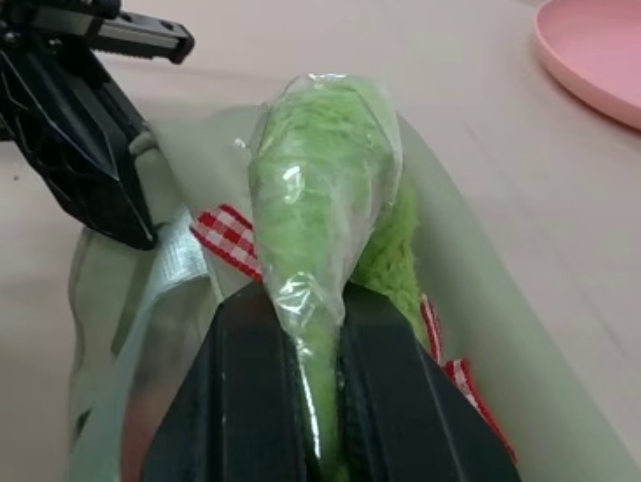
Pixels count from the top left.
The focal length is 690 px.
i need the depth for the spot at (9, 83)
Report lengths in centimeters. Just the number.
17.7
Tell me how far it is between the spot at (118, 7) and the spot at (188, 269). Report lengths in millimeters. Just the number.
117
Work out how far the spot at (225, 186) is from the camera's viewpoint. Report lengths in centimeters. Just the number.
12.0
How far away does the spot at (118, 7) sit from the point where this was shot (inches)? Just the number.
7.8
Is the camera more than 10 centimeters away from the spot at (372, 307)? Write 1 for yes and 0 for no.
0
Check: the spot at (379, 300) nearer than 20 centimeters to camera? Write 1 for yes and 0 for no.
1
